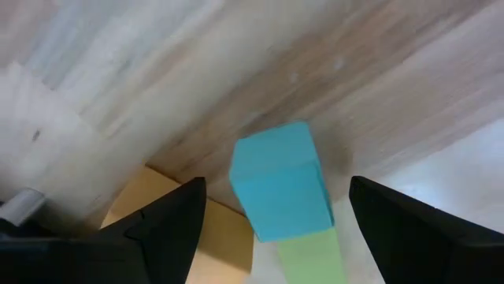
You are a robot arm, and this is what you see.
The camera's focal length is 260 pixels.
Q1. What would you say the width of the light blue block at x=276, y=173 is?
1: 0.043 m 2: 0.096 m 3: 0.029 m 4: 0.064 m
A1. 3

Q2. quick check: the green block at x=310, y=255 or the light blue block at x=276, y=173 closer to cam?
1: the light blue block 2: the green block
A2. 1

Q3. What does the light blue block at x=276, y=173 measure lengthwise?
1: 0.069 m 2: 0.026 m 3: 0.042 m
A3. 3

